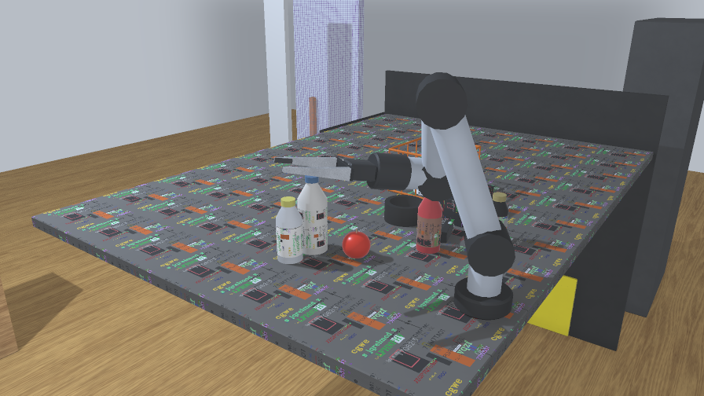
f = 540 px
The bottle at (289, 232) — depth?
About 111.6 centimetres
How long would a straight line from the bottle at (289, 232) to the surface at (181, 291) be?
About 23.8 centimetres
Please tell me the depth of the surface at (504, 256) as seen from the camera.
About 90.6 centimetres
Camera distance of the surface at (461, 127)?
About 85.9 centimetres
